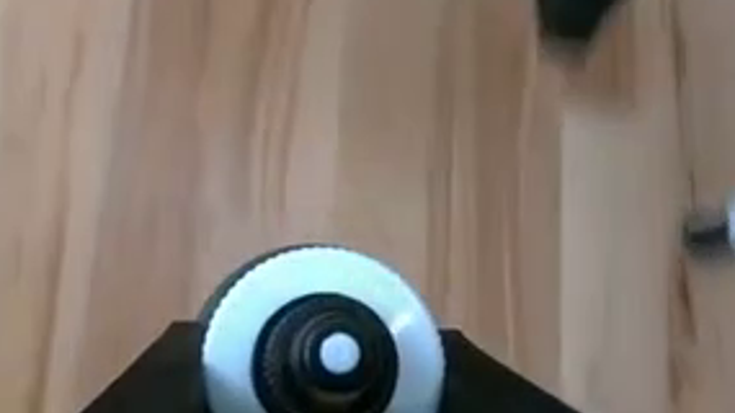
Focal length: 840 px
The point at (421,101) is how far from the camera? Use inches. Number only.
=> 12.2
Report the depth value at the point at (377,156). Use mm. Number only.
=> 299
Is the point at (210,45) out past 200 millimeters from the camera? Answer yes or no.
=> Yes
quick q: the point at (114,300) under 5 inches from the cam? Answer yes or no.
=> No
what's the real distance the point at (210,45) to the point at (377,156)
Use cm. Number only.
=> 7.0
